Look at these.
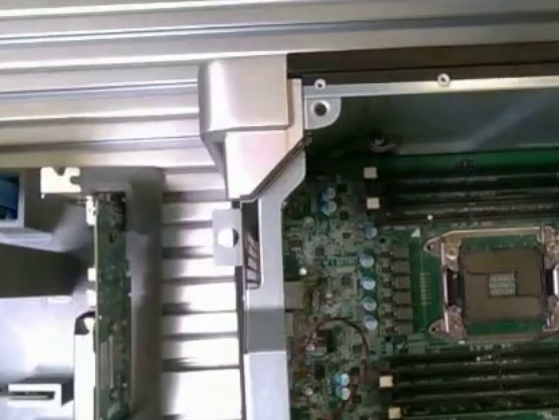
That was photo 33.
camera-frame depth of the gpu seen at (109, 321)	30.7 cm.
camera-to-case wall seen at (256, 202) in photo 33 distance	22.8 cm.
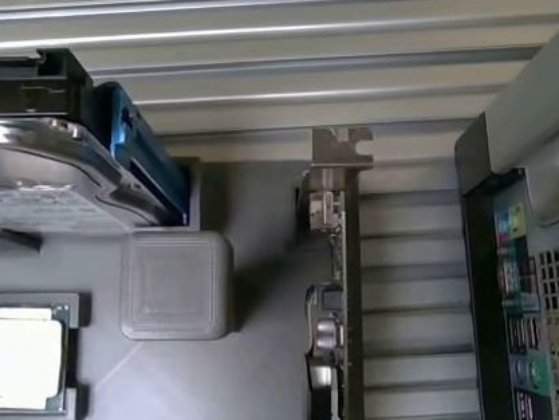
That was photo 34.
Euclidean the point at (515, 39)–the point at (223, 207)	19.0 cm.
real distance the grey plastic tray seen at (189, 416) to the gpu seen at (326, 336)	10.6 cm.
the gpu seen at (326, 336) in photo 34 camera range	19.8 cm.
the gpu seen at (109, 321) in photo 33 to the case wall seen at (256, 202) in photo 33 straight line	13.9 cm.
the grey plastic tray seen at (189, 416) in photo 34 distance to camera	26.0 cm.
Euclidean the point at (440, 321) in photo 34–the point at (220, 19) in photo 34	21.0 cm.
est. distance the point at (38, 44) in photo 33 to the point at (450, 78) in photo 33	31.6 cm.
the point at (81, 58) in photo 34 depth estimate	31.2 cm.
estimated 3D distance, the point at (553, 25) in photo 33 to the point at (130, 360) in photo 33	38.9 cm.
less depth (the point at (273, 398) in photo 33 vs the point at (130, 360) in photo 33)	The point at (273, 398) in photo 33.
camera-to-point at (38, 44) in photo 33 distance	40.2 cm.
